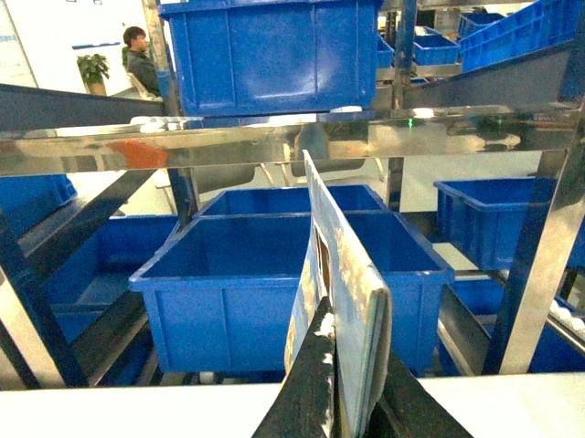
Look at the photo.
distance between point x=234, y=286 and point x=235, y=193 (cm)	66.7
further back: point x=497, y=375 or point x=204, y=357	point x=204, y=357
farthest of point x=234, y=286 and point x=175, y=224	point x=175, y=224
farther of point x=235, y=193 and point x=273, y=416	point x=235, y=193
distance from camera to point x=406, y=225 (cm)	71.8
